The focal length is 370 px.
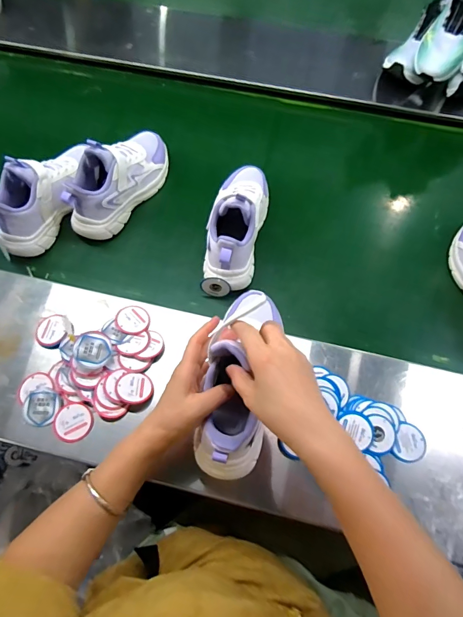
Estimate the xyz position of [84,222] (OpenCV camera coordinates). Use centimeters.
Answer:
(-24.6, -14.3, 61.4)

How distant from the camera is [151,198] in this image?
2.250ft

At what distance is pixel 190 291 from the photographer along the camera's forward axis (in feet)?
1.983

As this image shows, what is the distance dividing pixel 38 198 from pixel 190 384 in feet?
1.326

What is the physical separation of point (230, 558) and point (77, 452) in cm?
23.4

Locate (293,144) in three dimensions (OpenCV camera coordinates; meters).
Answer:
(0.126, -0.331, 0.741)

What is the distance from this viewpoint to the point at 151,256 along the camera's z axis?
0.633 metres

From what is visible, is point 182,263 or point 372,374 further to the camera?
point 182,263

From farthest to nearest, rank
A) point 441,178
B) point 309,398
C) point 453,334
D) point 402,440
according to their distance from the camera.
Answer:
1. point 441,178
2. point 453,334
3. point 402,440
4. point 309,398

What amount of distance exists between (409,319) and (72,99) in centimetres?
83.1

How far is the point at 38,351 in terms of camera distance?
54.5cm

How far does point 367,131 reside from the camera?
0.792 m

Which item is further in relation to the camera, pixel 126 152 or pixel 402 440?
pixel 126 152

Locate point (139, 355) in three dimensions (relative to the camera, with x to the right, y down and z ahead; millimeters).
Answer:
(-129, 66, 518)

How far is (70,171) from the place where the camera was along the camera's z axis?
62.9 cm

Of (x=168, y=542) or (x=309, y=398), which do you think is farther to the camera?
(x=168, y=542)

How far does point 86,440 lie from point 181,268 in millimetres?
298

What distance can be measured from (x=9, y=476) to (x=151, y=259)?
0.496 meters

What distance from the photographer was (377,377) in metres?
0.520

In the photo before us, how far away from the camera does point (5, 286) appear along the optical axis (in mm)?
561

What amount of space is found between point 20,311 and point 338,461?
0.485 meters

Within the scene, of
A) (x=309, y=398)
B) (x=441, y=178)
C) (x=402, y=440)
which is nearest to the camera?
(x=309, y=398)

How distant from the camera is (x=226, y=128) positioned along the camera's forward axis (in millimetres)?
768
